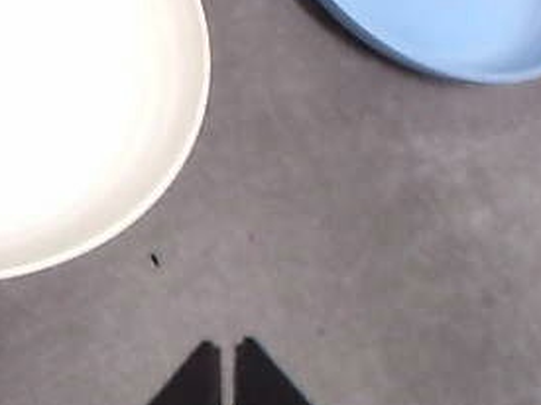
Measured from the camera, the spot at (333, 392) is 35.9 cm away.
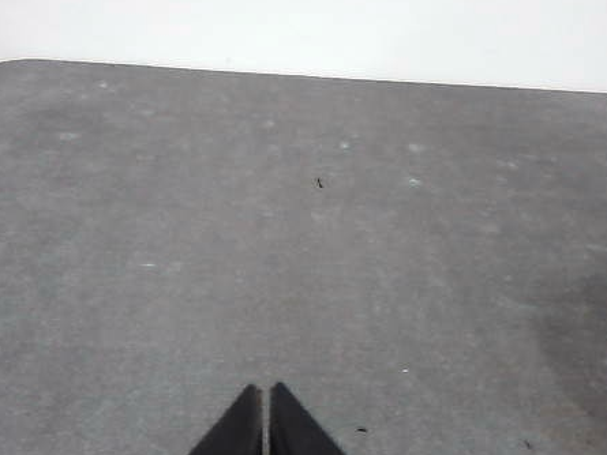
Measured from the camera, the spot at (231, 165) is 49.2 cm away.
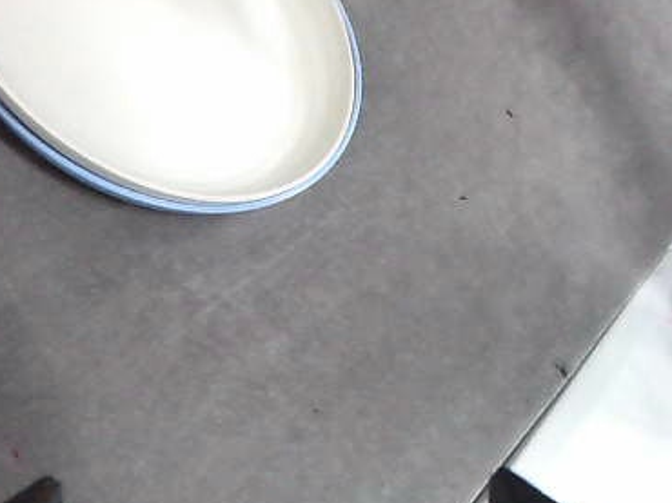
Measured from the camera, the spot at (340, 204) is 41.7 cm away.
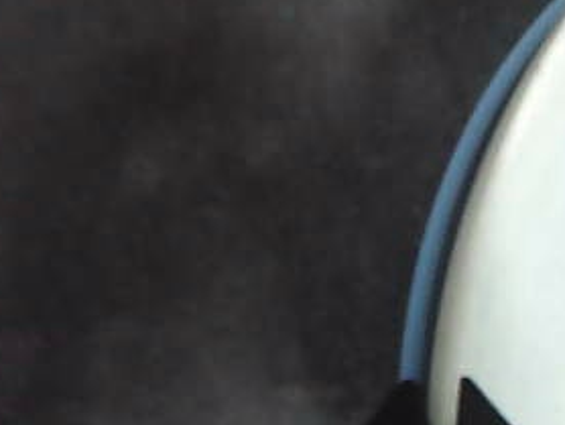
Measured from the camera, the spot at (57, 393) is 15.5 cm away.
